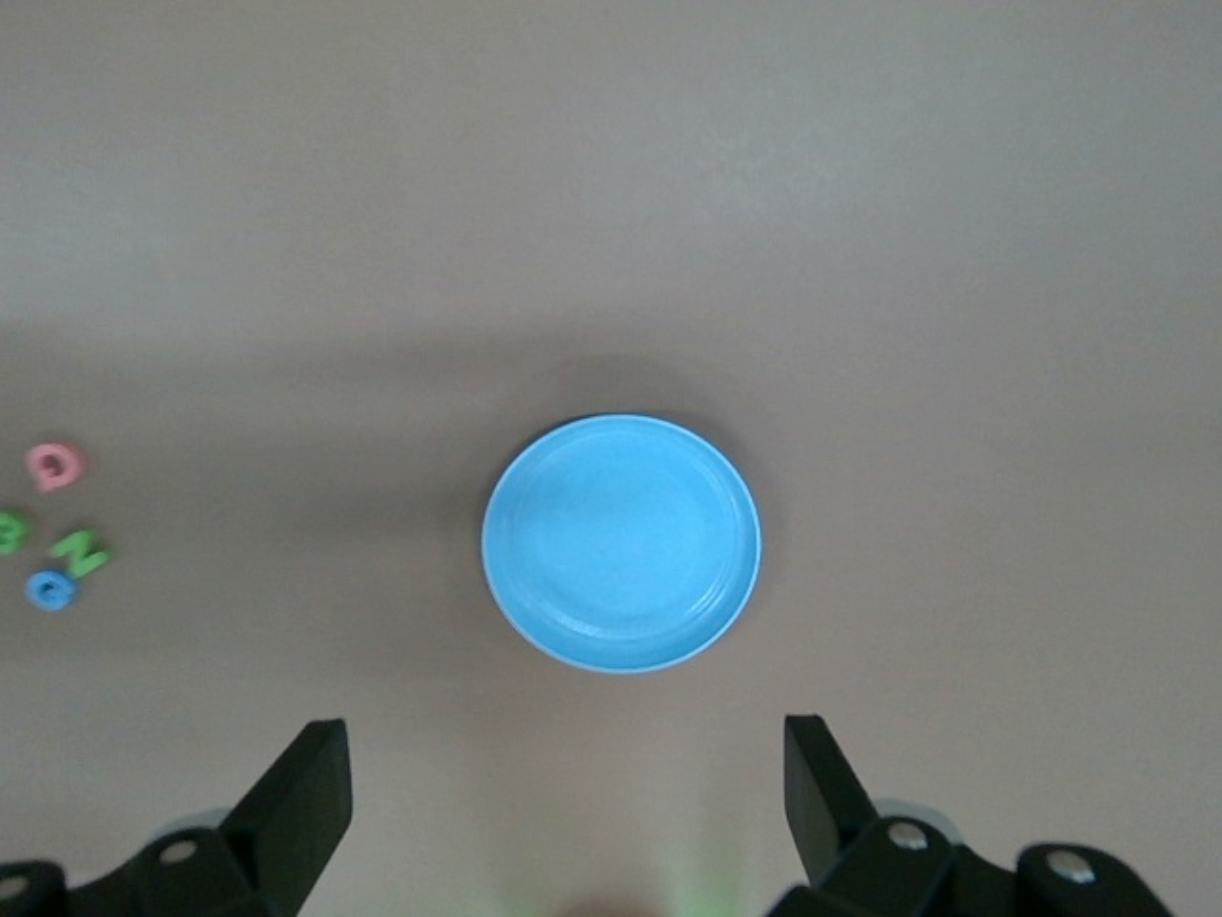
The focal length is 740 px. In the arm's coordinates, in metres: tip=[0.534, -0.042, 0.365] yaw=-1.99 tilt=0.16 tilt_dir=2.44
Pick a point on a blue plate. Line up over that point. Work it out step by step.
Blue plate: at (621, 526)
Going straight down, the gripper lands at: (618, 404)
Gap right in the image ≈ 0.002 m
Gap up in the image ≈ -0.089 m
Image right, in the arm's axes = (cos(yaw), sin(yaw)) = (cos(-1.99), sin(-1.99)) = (-0.407, -0.913)
Image up, in the arm's axes = (-sin(yaw), cos(yaw)) = (0.913, -0.407)
Move = gap right × image right + gap up × image up = 0.002 × (-0.407, -0.913) + (-0.089) × (0.913, -0.407) = (-0.082, 0.034) m
Target = tip + move = (0.534, -0.042) + (-0.082, 0.034) = (0.452, -0.008) m
Length of the move = √((-0.082)² + 0.034²) = 0.089 m
Lined up already (within 0.02 m)? 0.089 ≥ 0.02, so no
